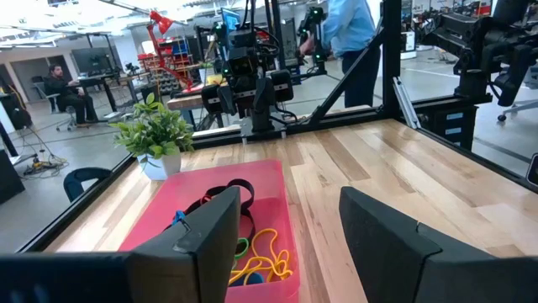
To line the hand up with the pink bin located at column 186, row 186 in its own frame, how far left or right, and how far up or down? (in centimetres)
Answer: 15.5 centimetres left and 15.4 centimetres down
